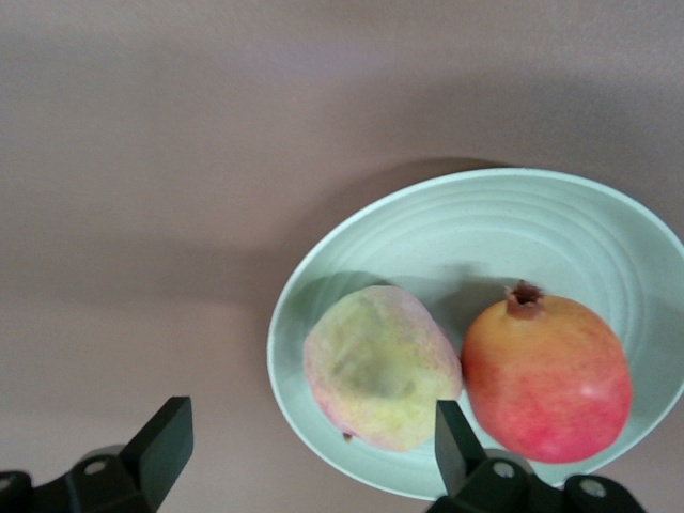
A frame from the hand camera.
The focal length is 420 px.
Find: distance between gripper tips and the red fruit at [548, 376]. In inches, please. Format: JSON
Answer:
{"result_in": 3.9}
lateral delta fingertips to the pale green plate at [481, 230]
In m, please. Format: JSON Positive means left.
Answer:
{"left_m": -0.081}
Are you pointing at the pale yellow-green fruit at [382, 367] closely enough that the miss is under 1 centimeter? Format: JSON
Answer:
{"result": false}
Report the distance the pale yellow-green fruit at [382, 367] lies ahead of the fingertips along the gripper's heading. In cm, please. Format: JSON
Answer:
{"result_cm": 1.7}
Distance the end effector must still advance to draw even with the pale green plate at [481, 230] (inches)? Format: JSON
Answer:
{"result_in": 2.1}
